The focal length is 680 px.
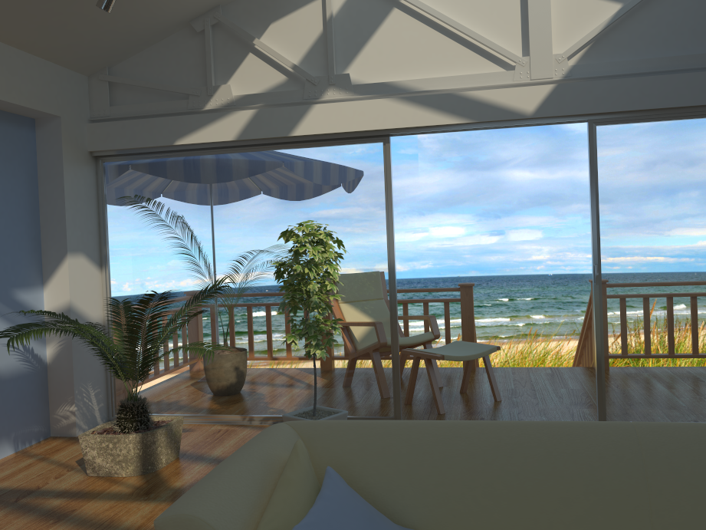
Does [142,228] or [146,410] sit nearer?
[146,410]

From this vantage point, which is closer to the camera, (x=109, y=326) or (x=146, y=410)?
(x=146, y=410)

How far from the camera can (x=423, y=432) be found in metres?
2.21

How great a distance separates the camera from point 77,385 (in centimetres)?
472

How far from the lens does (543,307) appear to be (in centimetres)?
1080

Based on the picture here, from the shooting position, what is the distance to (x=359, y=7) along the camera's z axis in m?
4.59

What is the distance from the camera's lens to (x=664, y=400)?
4280 mm

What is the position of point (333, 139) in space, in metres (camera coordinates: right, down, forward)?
(-0.13, -0.86, 4.66)

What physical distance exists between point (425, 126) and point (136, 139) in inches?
81.1

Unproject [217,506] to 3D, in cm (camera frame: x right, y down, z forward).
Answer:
(-33, 59, 166)

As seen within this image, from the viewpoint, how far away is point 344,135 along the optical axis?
4.58 m

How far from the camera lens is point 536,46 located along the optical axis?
14.1 feet

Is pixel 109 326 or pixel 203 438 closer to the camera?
pixel 203 438

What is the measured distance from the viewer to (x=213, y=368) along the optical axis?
4.93 metres

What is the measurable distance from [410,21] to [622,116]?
1.50 metres

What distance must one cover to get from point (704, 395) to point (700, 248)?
0.91 m

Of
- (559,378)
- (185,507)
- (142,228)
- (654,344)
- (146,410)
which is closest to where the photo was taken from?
(185,507)

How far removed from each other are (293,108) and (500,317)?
7.18 meters

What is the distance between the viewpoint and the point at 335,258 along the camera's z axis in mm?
4361

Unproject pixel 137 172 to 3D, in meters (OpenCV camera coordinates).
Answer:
(-1.58, -0.68, 4.98)

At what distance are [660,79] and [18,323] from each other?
4.35 m

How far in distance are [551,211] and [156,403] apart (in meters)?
7.52

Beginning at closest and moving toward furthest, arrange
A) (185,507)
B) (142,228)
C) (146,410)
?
(185,507) → (146,410) → (142,228)
